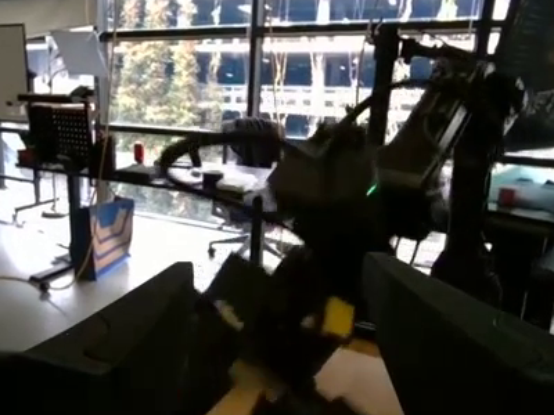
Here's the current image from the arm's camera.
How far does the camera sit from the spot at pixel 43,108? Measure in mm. 2410 mm
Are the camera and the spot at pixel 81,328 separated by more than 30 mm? yes
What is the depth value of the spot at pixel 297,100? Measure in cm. 338.8 cm
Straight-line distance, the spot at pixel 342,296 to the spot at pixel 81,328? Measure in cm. 25.1 cm
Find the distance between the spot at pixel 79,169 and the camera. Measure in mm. 2396 mm
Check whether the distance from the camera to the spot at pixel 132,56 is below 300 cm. no
